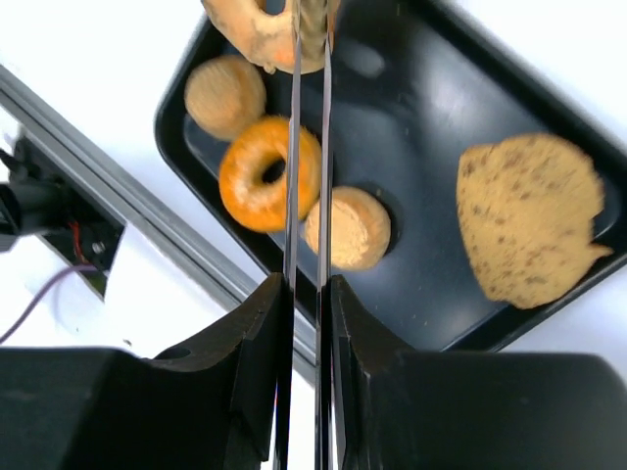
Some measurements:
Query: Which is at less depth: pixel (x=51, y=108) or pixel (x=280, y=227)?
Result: The nearer one is pixel (x=280, y=227).
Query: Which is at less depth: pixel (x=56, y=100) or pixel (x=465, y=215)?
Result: The nearer one is pixel (x=465, y=215).
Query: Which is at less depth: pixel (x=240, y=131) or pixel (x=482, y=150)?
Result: The nearer one is pixel (x=482, y=150).
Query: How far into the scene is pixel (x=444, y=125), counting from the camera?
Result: About 27.3 centimetres from the camera.
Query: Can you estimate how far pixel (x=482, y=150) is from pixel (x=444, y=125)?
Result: The distance is about 4.0 centimetres.
